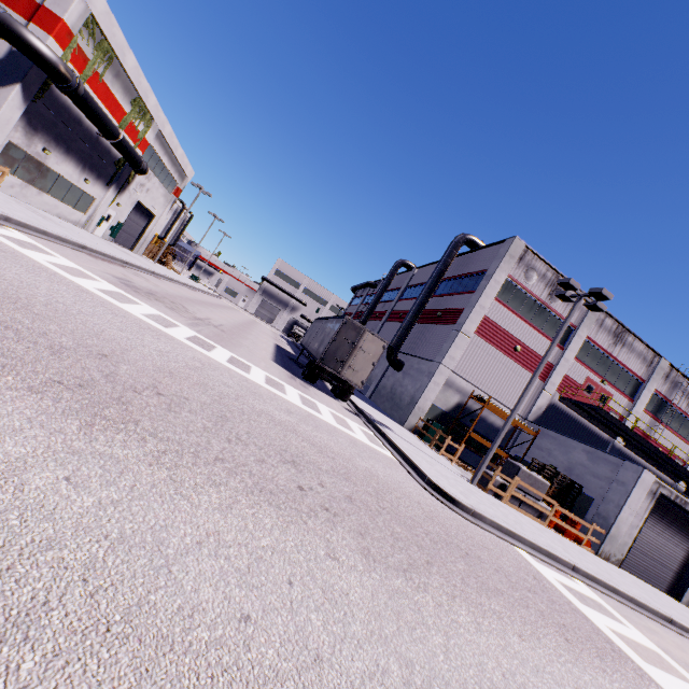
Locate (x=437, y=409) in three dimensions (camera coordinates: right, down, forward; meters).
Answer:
(6.34, 4.43, 23.45)

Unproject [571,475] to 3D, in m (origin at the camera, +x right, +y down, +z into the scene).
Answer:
(13.14, 7.58, 19.97)

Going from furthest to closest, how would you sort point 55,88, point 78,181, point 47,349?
point 78,181
point 55,88
point 47,349

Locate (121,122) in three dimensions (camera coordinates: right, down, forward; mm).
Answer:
(-15329, -15256, 23641)

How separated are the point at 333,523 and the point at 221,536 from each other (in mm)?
1920

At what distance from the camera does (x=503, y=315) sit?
23.8 meters

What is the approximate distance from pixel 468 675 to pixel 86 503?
3.79 meters

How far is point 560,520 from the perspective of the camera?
55.7 feet

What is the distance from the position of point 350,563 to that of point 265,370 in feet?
33.9

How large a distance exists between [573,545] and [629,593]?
4.07m

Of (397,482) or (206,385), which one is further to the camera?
(397,482)

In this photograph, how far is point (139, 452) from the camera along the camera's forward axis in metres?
3.64

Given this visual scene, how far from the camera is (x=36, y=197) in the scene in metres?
20.7

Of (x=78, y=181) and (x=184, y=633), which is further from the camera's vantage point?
(x=78, y=181)

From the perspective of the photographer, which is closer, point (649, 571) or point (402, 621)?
point (402, 621)

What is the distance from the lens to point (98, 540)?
2.39 metres

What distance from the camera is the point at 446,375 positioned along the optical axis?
2300 cm

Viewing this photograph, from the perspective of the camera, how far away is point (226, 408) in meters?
6.62

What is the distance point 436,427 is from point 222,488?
1987 centimetres

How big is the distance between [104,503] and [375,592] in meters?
2.82

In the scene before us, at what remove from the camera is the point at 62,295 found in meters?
7.45

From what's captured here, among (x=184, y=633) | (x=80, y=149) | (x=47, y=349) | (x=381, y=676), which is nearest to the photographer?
(x=184, y=633)

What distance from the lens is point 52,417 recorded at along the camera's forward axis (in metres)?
3.37
